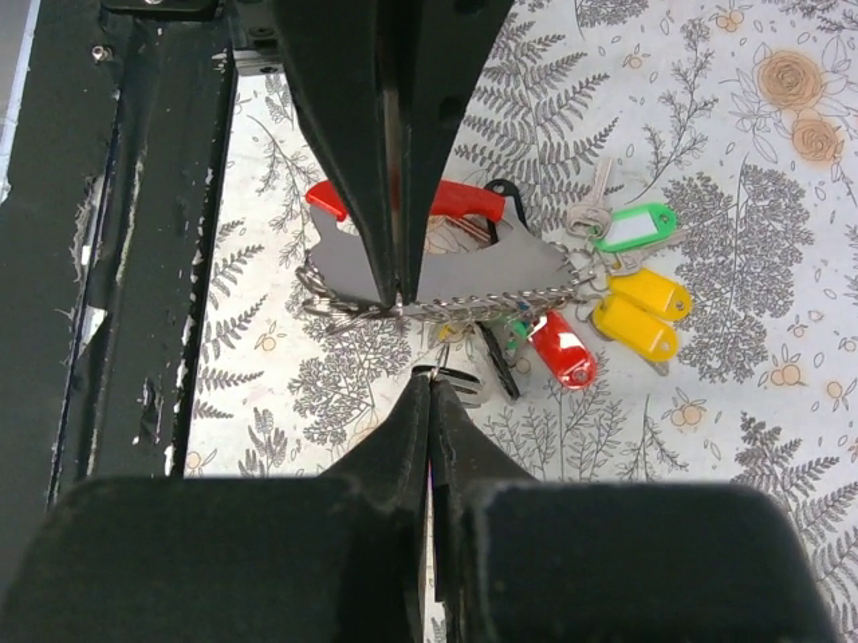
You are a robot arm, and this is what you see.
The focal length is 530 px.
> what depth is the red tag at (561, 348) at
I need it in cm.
around 27.3cm
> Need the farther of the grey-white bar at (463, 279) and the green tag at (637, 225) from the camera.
the green tag
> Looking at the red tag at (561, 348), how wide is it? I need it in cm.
around 2.2cm
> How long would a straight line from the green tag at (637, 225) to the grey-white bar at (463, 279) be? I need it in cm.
around 12.6cm
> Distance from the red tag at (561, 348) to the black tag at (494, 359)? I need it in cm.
around 3.5cm
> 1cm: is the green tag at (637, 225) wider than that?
yes
